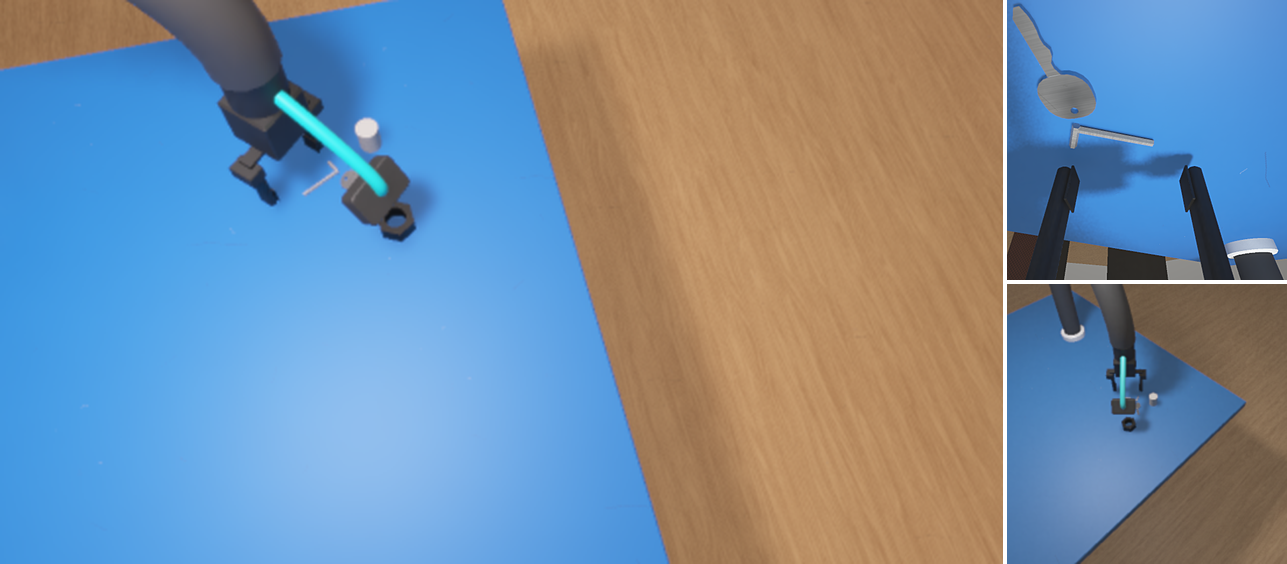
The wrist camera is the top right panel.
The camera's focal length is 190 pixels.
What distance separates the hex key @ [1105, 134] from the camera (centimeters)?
Roughly 11.0 centimetres.
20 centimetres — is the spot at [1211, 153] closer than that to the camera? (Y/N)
Y.
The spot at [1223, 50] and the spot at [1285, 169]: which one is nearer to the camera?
The spot at [1223, 50].
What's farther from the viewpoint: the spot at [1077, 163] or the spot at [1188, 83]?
The spot at [1077, 163].
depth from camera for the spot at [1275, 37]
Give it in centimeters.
Roughly 8.0 centimetres.
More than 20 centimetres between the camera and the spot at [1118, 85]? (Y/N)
N.
